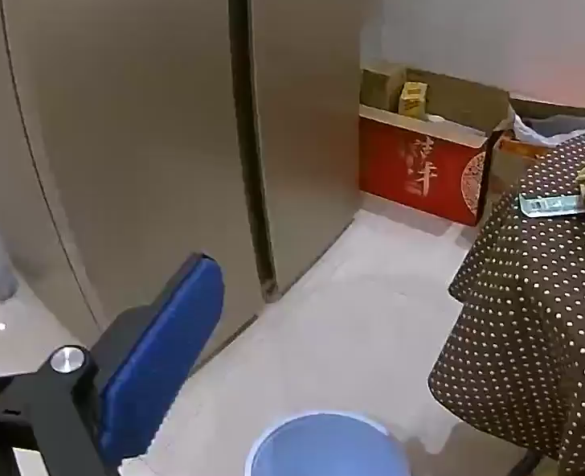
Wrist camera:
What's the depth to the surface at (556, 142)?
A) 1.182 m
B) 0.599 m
A

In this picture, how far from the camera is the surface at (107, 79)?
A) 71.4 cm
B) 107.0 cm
A

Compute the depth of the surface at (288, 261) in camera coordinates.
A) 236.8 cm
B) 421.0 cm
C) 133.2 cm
C

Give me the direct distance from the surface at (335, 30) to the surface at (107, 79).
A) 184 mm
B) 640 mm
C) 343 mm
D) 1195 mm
B

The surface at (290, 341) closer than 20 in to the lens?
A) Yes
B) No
B

